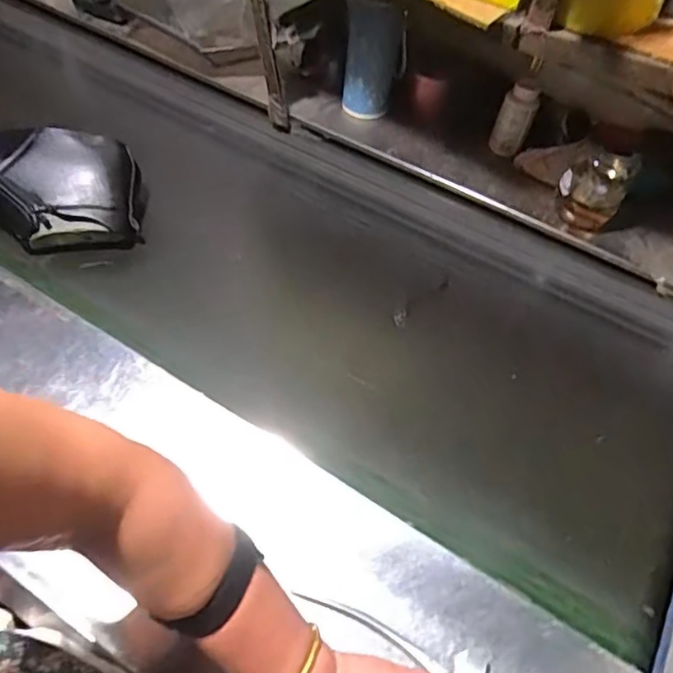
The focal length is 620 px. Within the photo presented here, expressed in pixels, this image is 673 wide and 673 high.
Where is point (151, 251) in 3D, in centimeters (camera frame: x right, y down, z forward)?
(-24.0, -11.0, 80.4)

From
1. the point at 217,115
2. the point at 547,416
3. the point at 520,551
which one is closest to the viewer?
the point at 520,551

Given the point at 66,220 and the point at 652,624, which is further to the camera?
the point at 66,220

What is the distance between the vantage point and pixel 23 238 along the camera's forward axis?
761mm

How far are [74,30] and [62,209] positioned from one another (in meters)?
0.51

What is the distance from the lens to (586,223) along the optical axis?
863 mm

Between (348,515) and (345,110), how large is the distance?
677mm

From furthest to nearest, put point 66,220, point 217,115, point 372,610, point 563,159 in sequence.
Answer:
point 217,115 > point 563,159 > point 66,220 > point 372,610

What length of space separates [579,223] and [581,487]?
0.41 metres

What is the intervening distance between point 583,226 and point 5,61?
969mm

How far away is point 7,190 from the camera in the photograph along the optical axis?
2.455 ft

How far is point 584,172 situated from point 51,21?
0.92 metres

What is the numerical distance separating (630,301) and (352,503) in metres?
0.48

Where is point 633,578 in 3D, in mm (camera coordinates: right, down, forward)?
(272, 222, 558)

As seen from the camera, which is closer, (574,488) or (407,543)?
(407,543)

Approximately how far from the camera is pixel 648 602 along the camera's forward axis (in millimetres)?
543

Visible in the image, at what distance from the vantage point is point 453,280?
78.3 cm

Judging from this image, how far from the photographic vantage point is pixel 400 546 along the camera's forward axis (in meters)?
0.53

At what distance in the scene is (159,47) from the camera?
1.03 m

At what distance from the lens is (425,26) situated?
0.90m

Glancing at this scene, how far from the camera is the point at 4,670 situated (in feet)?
1.36

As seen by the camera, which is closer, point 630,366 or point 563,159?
point 630,366

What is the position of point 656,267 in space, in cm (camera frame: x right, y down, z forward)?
(42.0, -8.9, 81.1)
